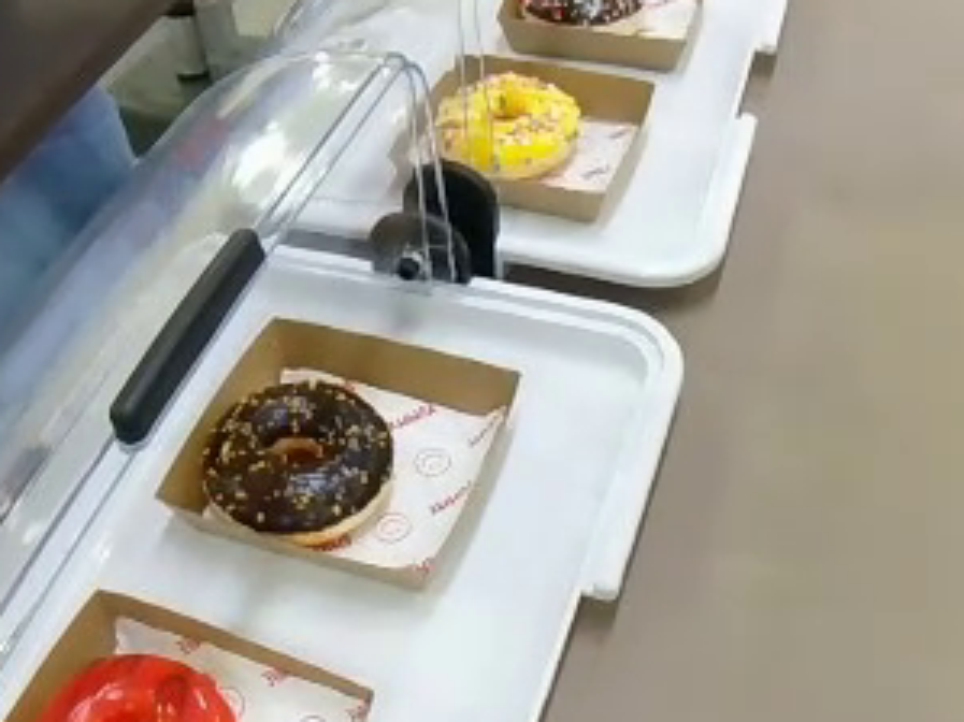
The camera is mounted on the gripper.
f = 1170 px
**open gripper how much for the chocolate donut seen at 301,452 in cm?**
~9.0 centimeters.

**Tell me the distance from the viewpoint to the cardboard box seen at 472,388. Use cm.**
~59.1 centimeters.

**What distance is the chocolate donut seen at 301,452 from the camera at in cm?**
~54.7 centimeters.

